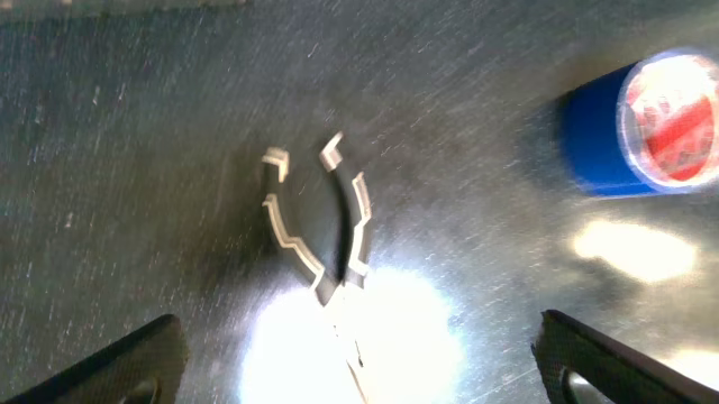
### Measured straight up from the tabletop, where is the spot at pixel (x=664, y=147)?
1.8 centimeters

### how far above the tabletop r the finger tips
12.4 centimeters

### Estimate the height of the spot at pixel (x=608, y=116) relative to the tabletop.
3.6 centimeters

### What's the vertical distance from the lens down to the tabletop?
21.9 centimeters

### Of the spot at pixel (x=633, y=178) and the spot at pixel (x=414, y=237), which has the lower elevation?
The spot at pixel (x=414, y=237)

